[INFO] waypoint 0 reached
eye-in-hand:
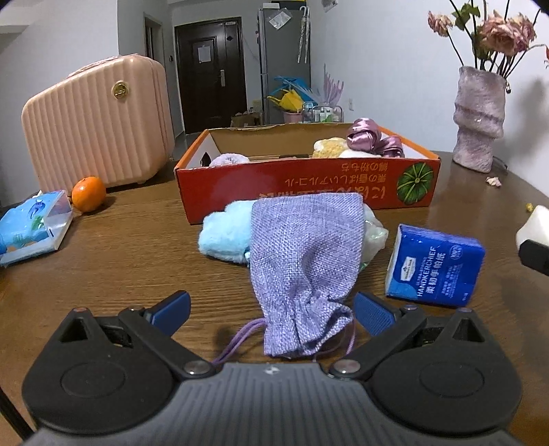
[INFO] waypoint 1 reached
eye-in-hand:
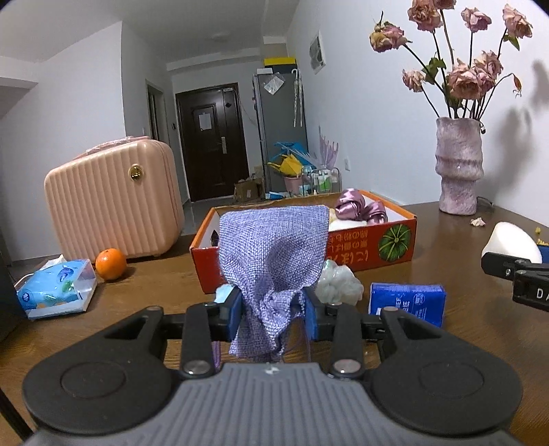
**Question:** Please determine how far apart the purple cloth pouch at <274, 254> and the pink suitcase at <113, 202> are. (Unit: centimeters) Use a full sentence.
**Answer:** As the crow flies, the purple cloth pouch at <274, 254> to the pink suitcase at <113, 202> is 41.7 cm.

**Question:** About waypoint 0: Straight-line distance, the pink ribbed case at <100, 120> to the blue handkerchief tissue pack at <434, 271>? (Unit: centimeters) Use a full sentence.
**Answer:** The distance of the pink ribbed case at <100, 120> from the blue handkerchief tissue pack at <434, 271> is about 49.2 cm.

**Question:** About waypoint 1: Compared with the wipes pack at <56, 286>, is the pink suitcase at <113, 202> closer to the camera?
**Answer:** No.

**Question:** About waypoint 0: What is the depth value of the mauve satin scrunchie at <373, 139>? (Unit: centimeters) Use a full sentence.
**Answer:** The distance from the camera to the mauve satin scrunchie at <373, 139> comes out to 34.3 cm.

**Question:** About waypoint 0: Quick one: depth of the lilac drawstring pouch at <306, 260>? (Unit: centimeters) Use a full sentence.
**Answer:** The distance from the camera to the lilac drawstring pouch at <306, 260> is 16.4 cm.

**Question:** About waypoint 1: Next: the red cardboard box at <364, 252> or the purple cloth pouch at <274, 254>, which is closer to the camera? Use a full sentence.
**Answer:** Depth-wise, of the red cardboard box at <364, 252> and the purple cloth pouch at <274, 254>, the nearer is the purple cloth pouch.

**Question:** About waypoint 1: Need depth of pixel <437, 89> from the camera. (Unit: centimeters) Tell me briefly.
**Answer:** Pixel <437, 89> appears at a camera distance of 71.7 cm.

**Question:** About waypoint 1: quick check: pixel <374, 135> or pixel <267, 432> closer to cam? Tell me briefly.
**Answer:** Depth-wise, of pixel <374, 135> and pixel <267, 432>, the nearer is pixel <267, 432>.

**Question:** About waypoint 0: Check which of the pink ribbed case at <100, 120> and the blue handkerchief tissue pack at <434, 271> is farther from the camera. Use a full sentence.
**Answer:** Of the pink ribbed case at <100, 120> and the blue handkerchief tissue pack at <434, 271>, the one sitting further away is the pink ribbed case.

